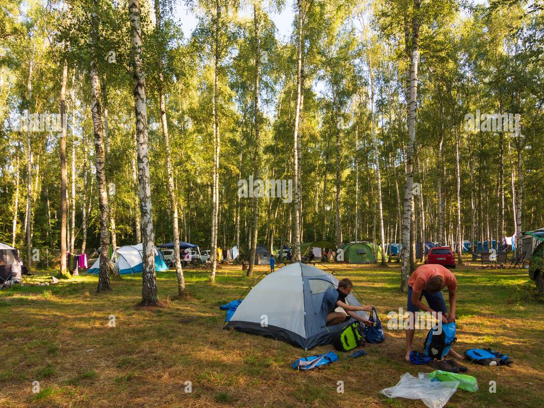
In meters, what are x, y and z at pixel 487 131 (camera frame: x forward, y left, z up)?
(26.73, -17.86, 5.95)

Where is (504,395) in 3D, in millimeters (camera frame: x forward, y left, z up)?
(4128, -3038, -2515)

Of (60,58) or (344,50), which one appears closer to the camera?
(60,58)

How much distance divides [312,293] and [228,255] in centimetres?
2516

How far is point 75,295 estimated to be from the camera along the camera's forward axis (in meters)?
11.8

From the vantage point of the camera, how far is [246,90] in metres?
26.1

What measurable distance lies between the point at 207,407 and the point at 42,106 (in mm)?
25983

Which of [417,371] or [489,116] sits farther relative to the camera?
[489,116]

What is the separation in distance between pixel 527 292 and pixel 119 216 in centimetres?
2913

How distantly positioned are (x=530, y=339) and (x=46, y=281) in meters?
18.5

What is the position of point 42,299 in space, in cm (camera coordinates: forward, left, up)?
(1115, 835, -346)

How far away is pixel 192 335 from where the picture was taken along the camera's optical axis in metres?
6.93

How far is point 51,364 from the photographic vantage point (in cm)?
522

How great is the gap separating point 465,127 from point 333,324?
24475 mm

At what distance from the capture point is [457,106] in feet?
73.0

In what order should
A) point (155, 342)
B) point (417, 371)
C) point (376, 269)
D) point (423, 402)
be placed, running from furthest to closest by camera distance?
point (376, 269)
point (155, 342)
point (417, 371)
point (423, 402)

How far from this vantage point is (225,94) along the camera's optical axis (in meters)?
21.5

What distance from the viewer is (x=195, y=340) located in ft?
21.5

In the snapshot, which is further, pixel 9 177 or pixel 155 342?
pixel 9 177

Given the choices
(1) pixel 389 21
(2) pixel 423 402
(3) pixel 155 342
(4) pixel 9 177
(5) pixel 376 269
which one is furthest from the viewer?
(4) pixel 9 177

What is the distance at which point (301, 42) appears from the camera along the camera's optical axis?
15.7m

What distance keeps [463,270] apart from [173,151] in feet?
58.6

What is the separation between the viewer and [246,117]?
2730cm
